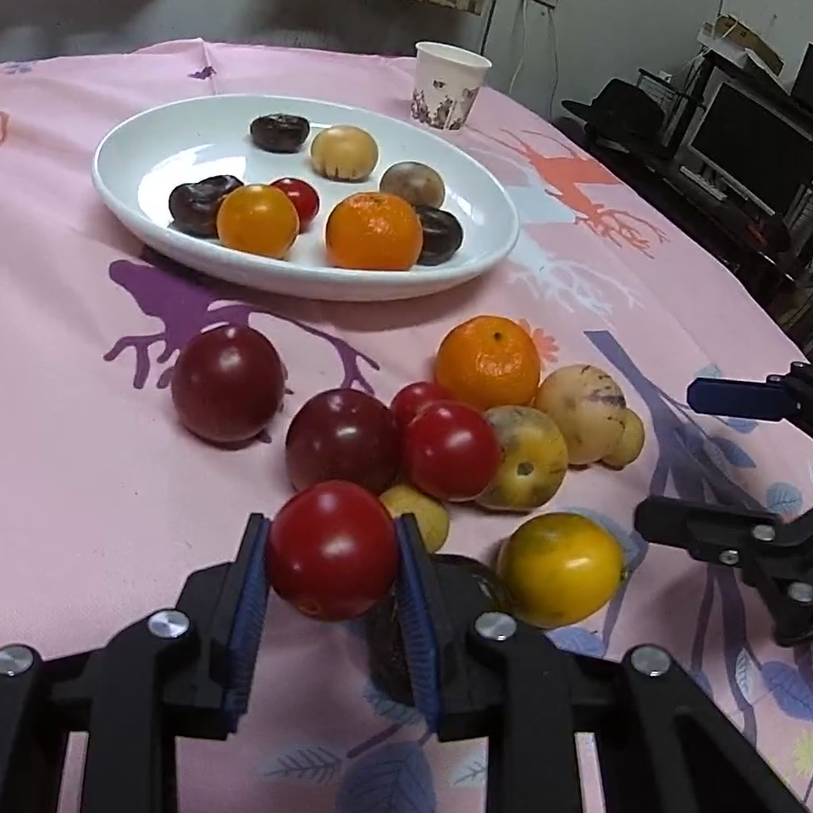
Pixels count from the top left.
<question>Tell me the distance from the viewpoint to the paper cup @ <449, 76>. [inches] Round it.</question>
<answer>15 in</answer>
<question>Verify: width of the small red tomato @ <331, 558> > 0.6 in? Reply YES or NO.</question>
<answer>YES</answer>
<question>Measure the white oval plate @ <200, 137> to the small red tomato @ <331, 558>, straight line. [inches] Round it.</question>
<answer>13 in</answer>
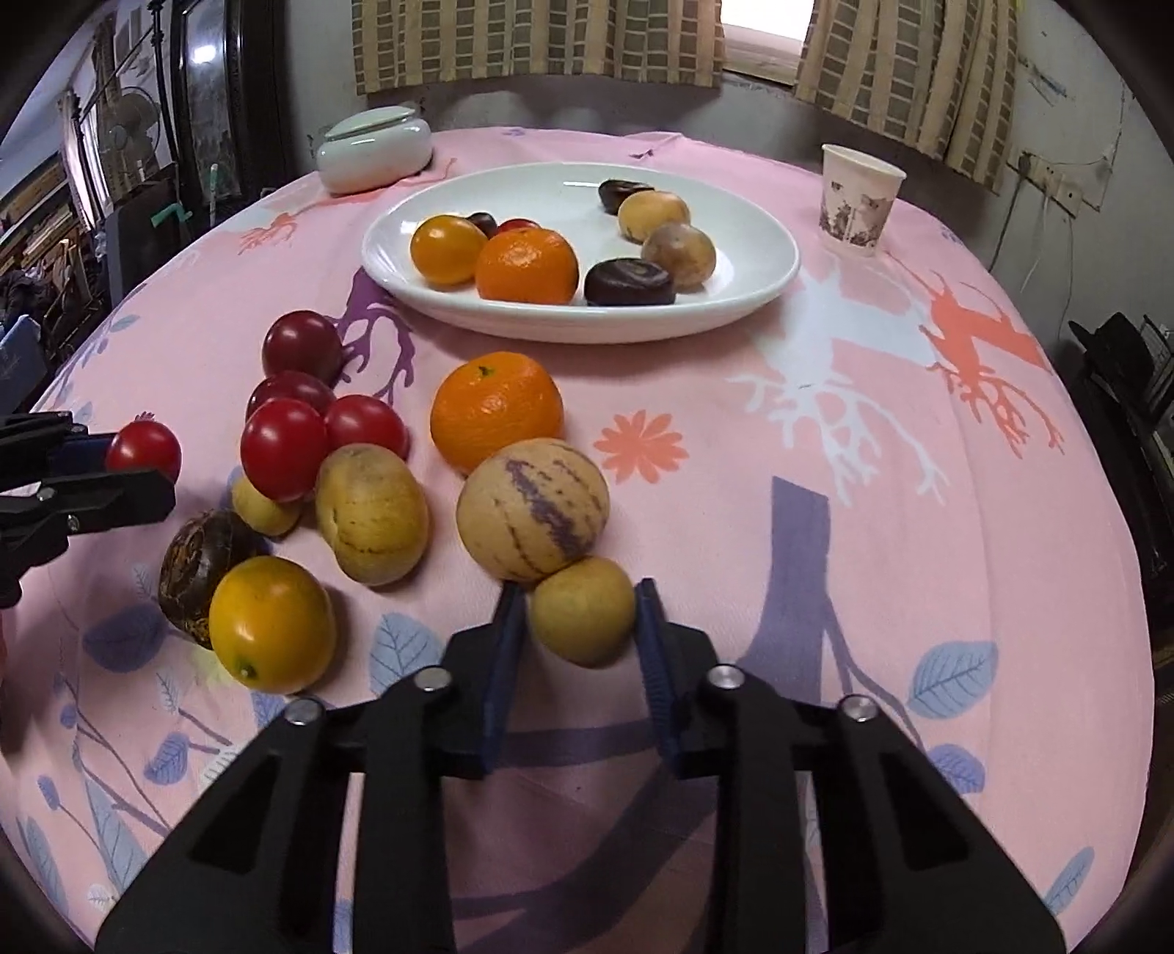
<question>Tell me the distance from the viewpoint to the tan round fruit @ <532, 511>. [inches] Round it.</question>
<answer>4 in</answer>
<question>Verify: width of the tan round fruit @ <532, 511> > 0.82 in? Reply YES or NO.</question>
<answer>YES</answer>
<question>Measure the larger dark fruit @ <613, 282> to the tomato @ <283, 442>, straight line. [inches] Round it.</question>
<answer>6 in</answer>
